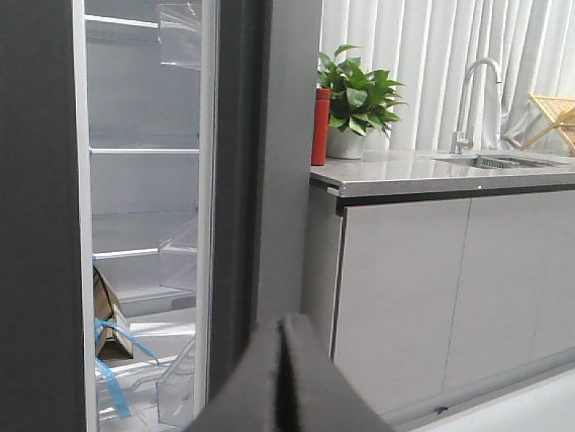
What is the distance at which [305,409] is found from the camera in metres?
0.076

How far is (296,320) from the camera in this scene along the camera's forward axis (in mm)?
109

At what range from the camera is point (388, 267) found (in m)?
1.267

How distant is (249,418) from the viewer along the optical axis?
0.240ft

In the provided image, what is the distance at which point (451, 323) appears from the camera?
4.843 ft

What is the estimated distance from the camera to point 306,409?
0.251ft

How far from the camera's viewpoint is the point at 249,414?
75 millimetres

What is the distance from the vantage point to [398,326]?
1.347m

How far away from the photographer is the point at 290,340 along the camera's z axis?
99mm
